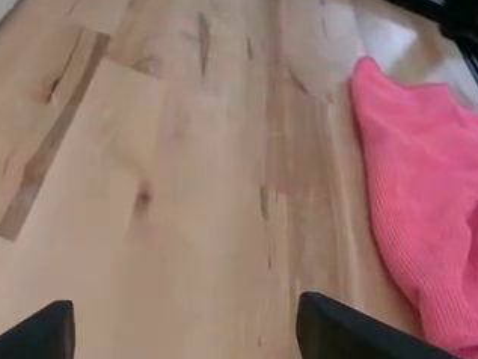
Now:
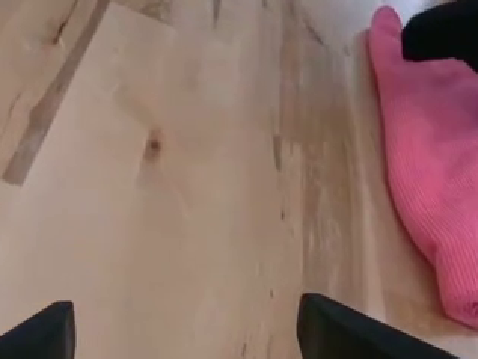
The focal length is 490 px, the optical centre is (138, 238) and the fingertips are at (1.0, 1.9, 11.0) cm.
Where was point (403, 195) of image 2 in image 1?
[386, 241]
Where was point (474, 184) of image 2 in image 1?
[454, 229]
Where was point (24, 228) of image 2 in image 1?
[17, 282]
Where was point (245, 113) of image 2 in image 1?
[232, 164]
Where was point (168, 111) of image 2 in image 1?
[158, 163]
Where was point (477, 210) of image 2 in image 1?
[458, 254]
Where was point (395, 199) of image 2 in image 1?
[380, 246]
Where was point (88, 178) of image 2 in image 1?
[79, 231]
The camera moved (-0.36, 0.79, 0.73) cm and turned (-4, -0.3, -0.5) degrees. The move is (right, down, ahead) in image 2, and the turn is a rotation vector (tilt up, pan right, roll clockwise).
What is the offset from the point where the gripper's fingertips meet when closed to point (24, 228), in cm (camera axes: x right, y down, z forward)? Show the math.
Match in image 1: (17, 282)
Lens distortion: small
With the camera's turn undone = (17, 282) rotated by (4, 0.3, 0.5) degrees = (20, 247)
Shift in y = 247 − 228 = 19 px
Pixels from centre = 247 − 238 = 9 px
Depth = (focal length × move down − pixels from centre × move ahead) ÷ shift = (490 × 0.79 − 9 × 0.73) ÷ 19 = (387.1 − 6.57) ÷ 19 = 380.53 ÷ 19 = 20.0 cm
Right of the camera = (x − centre x) × depth ÷ focal length = (24 − 138) × 20.0 ÷ 490 = -4.7 cm
Down from the camera = (y − centre y) × depth ÷ focal length = (228 − 238) × 20.0 ÷ 490 = -0.4 cm
Offset = (right, down, depth) − fingertips = (-4.7, -0.4, 20.0) − (1.0, 1.9, 11.0) = (-5.7, -2.3, 9.0) cm
Between the fingers? no
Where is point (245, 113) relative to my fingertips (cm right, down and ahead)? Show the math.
Match in image 1: (232, 164)
Lens distortion: small
With the camera's turn undone = (232, 164) rotated by (4, 0.3, 0.5) degrees = (237, 129)
Shift in y = 129 − 113 = 16 px
Pixels from centre = 129 − 238 = -109 px
Depth = (focal length × move down − pixels from centre × move ahead) ÷ shift = (490 × 0.79 − (-109) × 0.73) ÷ 16 = (387.1 − (-79.57)) ÷ 16 = 466.67 ÷ 16 = 29.2 cm
Right of the camera = (x − centre x) × depth ÷ focal length = (245 − 138) × 29.2 ÷ 490 = 6.4 cm
Down from the camera = (y − centre y) × depth ÷ focal length = (113 − 238) × 29.2 ÷ 490 = -7.4 cm
Offset = (right, down, depth) − fingertips = (6.4, -7.4, 29.2) − (1.0, 1.9, 11.0) = (5.4, -9.3, 18.2) cm
Between the fingers? no
